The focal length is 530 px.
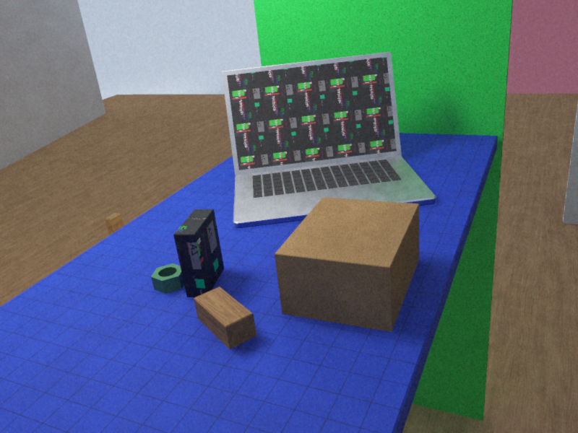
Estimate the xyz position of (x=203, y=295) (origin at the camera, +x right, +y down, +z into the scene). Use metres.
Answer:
(-0.101, 0.093, 0.626)

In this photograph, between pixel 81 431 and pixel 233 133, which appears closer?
pixel 81 431

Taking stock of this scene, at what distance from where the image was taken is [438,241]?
0.751 metres

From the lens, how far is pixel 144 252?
0.813 meters

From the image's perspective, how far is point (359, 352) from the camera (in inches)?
21.83

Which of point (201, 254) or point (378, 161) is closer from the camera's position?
point (201, 254)

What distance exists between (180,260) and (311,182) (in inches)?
14.77

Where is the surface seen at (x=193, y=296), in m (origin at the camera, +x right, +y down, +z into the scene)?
(-0.122, 0.102, 0.681)

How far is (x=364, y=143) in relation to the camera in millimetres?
1052

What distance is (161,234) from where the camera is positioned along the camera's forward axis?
2.830ft

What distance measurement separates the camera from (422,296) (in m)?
0.633

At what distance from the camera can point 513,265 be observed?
2188 millimetres

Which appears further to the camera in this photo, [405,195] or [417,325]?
[405,195]

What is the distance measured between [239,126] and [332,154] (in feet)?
0.626

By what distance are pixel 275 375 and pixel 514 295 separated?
170.2 centimetres

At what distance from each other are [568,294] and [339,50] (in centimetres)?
136.6

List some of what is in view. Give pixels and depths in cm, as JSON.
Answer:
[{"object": "laptop", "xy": [316, 138], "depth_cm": 104.8}, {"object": "nut", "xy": [167, 278], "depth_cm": 69.2}, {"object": "box", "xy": [350, 262], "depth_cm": 56.1}]

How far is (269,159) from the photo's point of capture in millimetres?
1048
